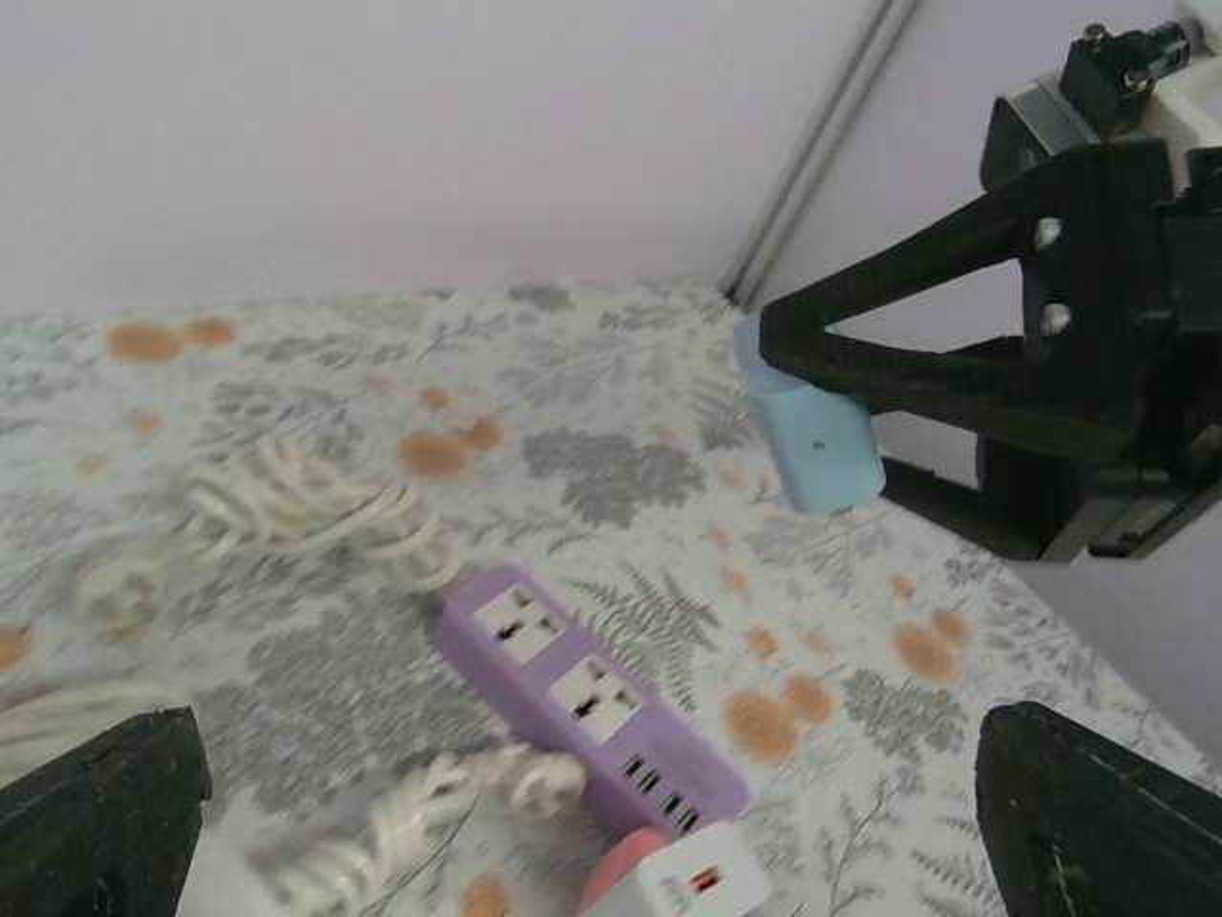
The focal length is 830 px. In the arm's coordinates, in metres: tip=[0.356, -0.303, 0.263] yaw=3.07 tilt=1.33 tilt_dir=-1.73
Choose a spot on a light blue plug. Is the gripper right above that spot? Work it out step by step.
Light blue plug: pixel (816, 421)
Spot straight below the gripper: below the image
Offset right in the image: about 0.065 m
Offset up in the image: about 0.107 m
Image right, in the arm's axes = (cos(yaw), sin(yaw)) = (cos(3.07), sin(3.07)) = (-0.997, 0.072)
Image up, in the arm's axes = (-sin(yaw), cos(yaw)) = (-0.072, -0.997)
Move = offset right * image right + offset up * image up = 0.065 * (-0.997, 0.072) + 0.107 * (-0.072, -0.997) = (-0.073, -0.102) m
Target = tip + move = (0.356, -0.303) + (-0.073, -0.102) = (0.283, -0.405) m
Distance to move = sqrt((-0.073)^2 + (-0.102)^2) = 0.125 m
Lined up (within 0.02 m)? 0.125 >= 0.02, so no
